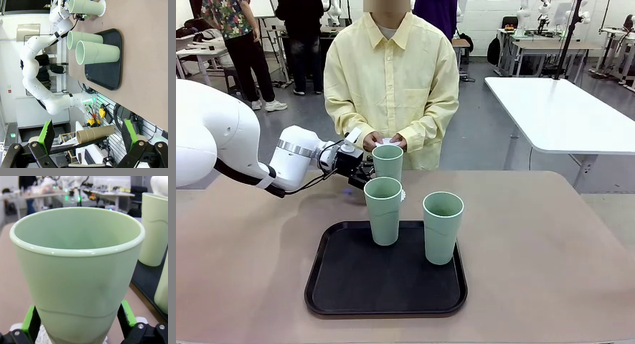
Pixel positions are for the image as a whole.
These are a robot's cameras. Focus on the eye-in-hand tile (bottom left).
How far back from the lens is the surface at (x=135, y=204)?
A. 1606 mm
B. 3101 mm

B

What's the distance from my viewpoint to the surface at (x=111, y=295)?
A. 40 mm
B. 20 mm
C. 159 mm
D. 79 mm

D

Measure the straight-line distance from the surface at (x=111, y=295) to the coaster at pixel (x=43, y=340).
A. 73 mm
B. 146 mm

B

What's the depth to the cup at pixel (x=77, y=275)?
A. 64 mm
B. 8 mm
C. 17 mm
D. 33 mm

A

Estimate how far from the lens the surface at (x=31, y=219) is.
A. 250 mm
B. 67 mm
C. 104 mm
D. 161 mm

C

